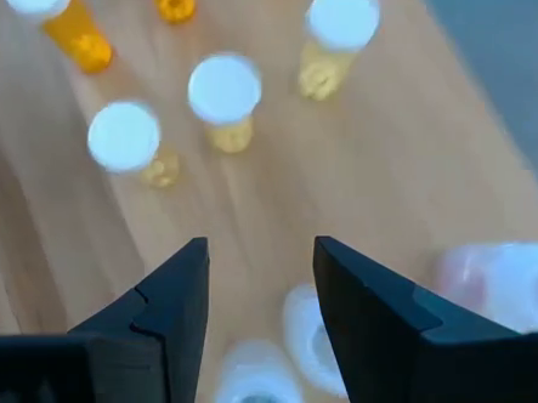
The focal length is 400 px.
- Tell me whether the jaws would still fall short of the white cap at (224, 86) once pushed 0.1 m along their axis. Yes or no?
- no
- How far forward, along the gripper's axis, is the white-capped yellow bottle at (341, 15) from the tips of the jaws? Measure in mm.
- Looks like 65 mm.
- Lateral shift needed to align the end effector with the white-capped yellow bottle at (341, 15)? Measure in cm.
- Best guess: 3.1 cm to the right.
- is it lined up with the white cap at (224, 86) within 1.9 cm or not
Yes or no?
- no
